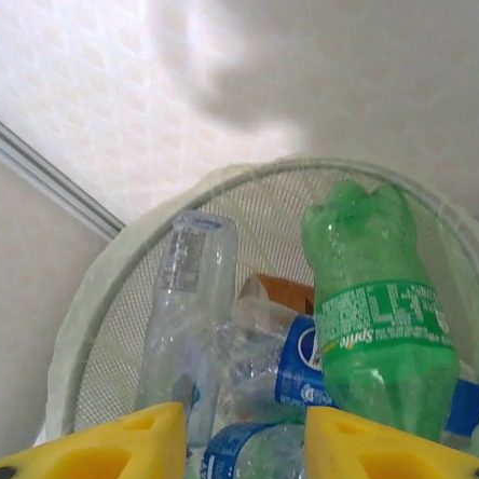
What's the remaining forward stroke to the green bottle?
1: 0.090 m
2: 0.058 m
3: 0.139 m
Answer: 1
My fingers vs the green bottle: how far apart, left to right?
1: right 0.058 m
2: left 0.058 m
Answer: 1
